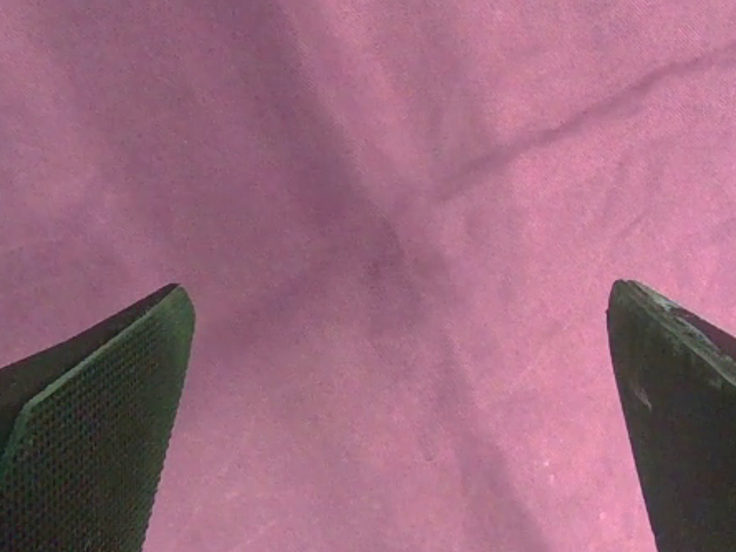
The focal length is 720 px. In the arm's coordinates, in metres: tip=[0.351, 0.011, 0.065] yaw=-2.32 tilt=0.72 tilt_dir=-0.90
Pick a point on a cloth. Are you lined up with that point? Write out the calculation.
Cloth: pixel (400, 70)
Where the gripper would land if it went straight down: (369, 245)
Gap right in the image ~ 0.007 m
Gap up in the image ~ 0.048 m
Image right, in the arm's axes = (cos(yaw), sin(yaw)) = (cos(-2.32), sin(-2.32)) = (-0.681, -0.732)
Image up, in the arm's axes = (-sin(yaw), cos(yaw)) = (0.732, -0.681)
Move = gap right * image right + gap up * image up = 0.007 * (-0.681, -0.732) + 0.048 * (0.732, -0.681) = (0.030, -0.038) m
New position = tip + move = (0.351, 0.011) + (0.030, -0.038) = (0.381, -0.027) m
Distance to move = sqrt(0.030**2 + (-0.038)**2) = 0.048 m
Lined up (within 0.02 m)? 0.048 >= 0.02, so no
